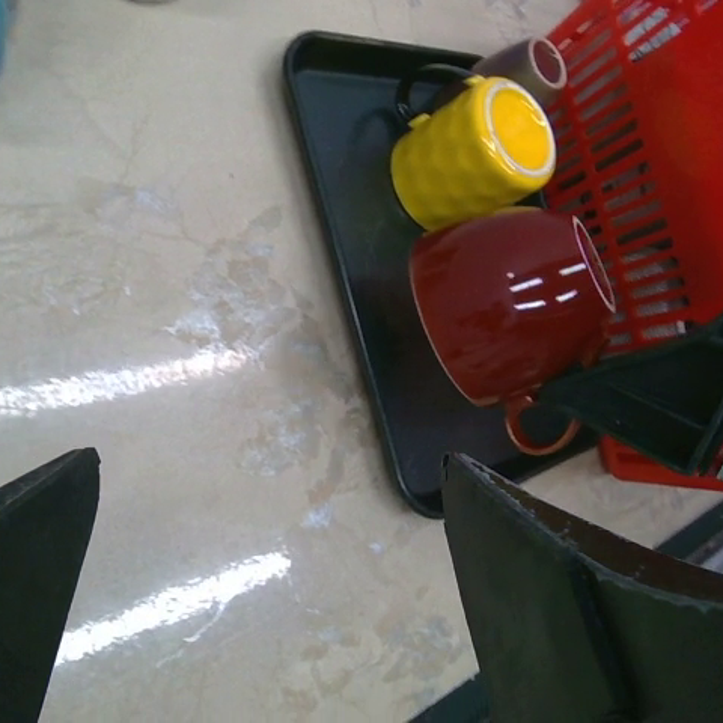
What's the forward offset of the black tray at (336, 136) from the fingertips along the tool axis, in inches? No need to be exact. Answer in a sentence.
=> Ignoring sideways offset, the black tray at (336, 136) is ahead of the fingertips along the gripper's axis by 13 inches.
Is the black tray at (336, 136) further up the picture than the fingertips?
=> Yes.
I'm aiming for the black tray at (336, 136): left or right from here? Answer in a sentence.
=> The black tray at (336, 136) is positioned to the gripper's right.
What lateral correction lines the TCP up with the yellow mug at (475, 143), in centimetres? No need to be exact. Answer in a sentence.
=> The side-to-side move that centers the gripper on the yellow mug at (475, 143) is 12 centimetres right.
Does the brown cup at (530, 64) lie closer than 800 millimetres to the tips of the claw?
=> Yes
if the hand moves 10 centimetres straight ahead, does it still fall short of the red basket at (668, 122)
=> Yes
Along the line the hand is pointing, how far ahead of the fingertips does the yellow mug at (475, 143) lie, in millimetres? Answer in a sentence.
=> To be level with the yellow mug at (475, 143), the gripper must still advance 282 millimetres.
